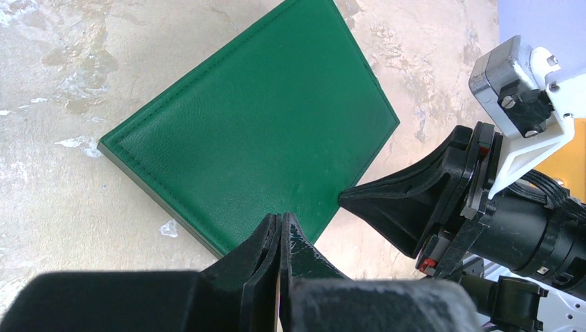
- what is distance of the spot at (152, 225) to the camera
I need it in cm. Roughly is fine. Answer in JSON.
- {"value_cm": 27}
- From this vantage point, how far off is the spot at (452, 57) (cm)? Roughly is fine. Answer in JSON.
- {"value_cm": 57}
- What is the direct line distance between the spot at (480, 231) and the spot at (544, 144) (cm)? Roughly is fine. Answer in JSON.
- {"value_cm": 6}
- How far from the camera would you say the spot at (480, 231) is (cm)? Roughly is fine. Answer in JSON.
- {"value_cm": 17}
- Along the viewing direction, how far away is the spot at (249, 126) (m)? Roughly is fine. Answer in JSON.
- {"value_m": 0.22}
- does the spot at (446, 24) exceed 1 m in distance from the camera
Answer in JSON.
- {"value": false}
